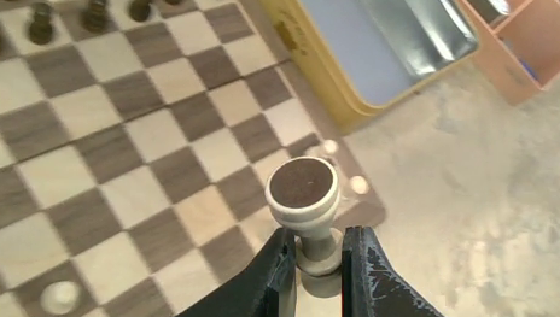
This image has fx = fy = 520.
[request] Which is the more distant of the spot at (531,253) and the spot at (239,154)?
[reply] The spot at (531,253), it's more distant.
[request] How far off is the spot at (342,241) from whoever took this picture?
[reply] Looks like 5.2 in.
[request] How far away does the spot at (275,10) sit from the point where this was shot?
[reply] It's 16.2 in away.
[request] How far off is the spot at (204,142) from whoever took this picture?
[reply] Looks like 13.8 in.
